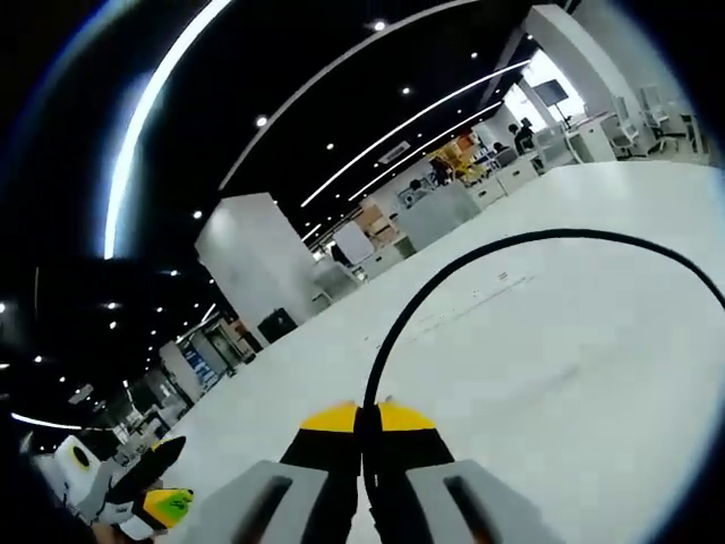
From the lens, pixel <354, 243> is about 7.8 feet away.
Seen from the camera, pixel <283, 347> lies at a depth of 3.1 feet.
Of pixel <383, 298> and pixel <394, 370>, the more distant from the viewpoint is pixel <383, 298>.
